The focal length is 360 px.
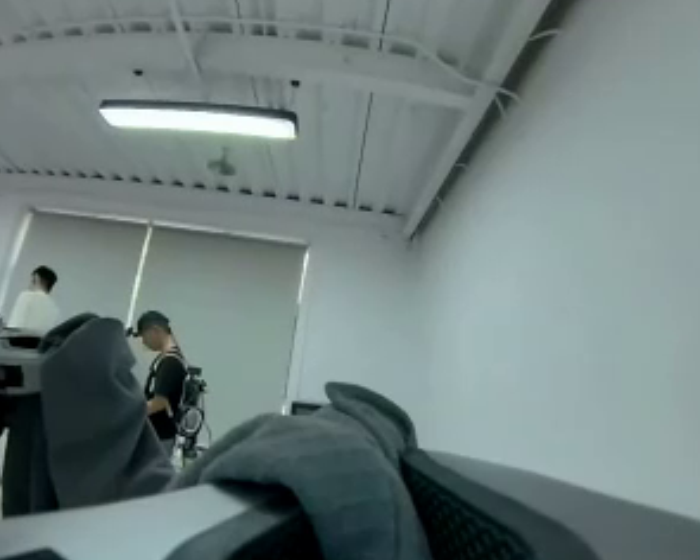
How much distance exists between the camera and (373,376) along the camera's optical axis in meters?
3.113

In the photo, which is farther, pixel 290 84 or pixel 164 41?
pixel 290 84

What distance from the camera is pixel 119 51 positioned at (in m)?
1.625

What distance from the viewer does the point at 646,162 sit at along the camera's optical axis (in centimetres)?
71.2

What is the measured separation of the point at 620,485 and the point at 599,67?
125.3 centimetres

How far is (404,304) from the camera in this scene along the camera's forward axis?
10.766ft

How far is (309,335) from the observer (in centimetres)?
324.7

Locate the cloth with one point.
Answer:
[342,523]

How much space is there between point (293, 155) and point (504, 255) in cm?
185.1

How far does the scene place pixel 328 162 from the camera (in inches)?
108.25

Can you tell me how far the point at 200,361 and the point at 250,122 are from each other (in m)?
2.386

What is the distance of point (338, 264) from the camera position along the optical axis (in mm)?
3412

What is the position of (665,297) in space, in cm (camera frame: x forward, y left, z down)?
(64.0, -72.2, 4.2)

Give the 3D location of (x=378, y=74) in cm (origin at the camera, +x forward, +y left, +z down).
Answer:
(161.2, -12.0, -100.6)

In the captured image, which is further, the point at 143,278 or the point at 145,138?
the point at 143,278

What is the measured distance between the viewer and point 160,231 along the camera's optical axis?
3593mm

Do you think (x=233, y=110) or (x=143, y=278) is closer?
(x=233, y=110)

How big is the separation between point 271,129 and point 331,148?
0.796 meters
